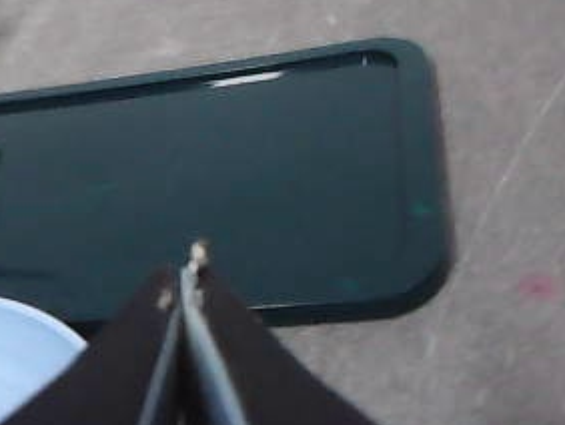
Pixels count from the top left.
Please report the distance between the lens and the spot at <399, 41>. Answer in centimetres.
40.0 cm.
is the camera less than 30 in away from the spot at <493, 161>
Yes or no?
Yes.
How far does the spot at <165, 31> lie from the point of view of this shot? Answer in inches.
18.7 in.
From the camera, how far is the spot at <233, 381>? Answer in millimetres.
96 mm.
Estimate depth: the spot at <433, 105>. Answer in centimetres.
36.5 cm.
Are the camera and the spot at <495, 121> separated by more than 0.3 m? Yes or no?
Yes.
